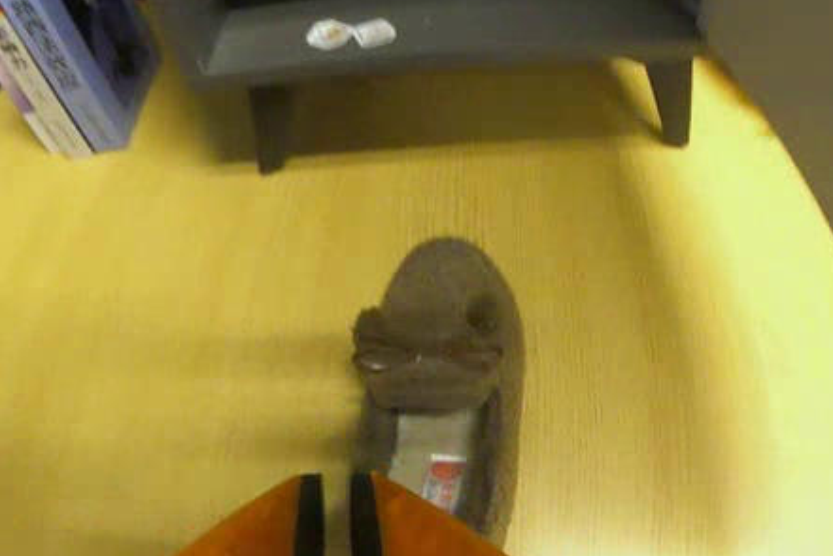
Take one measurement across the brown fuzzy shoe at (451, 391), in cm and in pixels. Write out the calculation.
True span: about 7.8 cm
Opposite edges: (367, 391), (520, 391)
Apparent span = 520 - 367 = 153 px
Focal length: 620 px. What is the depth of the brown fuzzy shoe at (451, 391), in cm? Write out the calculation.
Depth = focal length * true span / apparent span = 620 * 7.8 / 153 = 31.6 cm
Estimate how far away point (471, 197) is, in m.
0.45
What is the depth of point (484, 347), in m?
0.30
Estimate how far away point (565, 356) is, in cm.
35.1
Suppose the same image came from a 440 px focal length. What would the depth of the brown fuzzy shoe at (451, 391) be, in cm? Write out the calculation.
Depth = focal length * true span / apparent span = 440 * 7.8 / 153 = 22.4 cm
